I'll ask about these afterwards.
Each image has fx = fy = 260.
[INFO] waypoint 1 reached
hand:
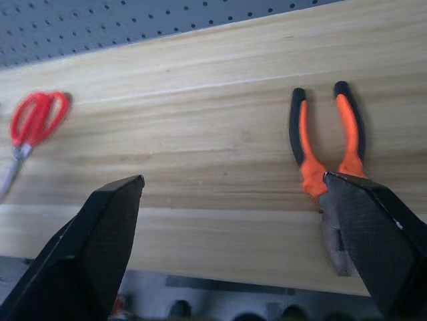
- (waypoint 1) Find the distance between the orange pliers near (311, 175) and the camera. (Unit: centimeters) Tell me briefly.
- Maybe 18.8 cm.
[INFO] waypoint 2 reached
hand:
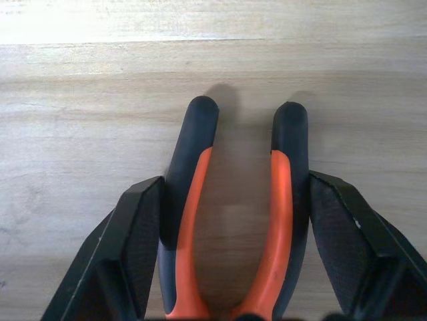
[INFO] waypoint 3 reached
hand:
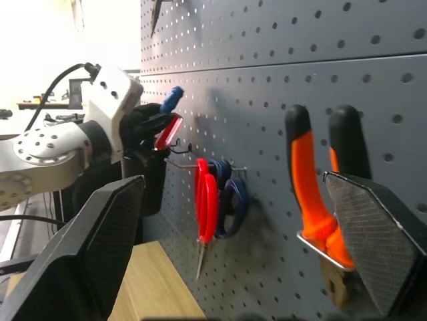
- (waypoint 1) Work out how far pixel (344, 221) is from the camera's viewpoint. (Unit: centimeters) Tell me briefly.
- Around 8.9 cm.
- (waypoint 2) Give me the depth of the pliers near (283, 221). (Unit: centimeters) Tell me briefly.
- 8.6 cm from the camera.
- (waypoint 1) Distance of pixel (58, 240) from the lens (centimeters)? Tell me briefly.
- Roughly 6.2 cm.
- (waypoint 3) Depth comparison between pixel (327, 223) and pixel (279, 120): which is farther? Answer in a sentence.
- It's pixel (279, 120).
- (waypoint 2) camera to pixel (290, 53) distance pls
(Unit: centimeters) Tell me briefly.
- Close to 11.4 cm.
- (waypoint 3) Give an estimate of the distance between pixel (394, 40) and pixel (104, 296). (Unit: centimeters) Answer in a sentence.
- I'd say 19.1 cm.
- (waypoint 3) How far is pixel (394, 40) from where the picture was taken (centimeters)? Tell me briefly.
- About 15.0 cm from the camera.
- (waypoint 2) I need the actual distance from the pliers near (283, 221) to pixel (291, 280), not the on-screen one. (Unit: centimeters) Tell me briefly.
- roughly 2.0 cm
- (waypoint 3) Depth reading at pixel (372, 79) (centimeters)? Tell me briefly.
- Roughly 16.3 cm.
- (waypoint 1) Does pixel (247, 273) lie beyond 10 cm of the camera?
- yes
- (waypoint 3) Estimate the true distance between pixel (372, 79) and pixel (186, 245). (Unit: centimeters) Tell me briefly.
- ~39.4 cm
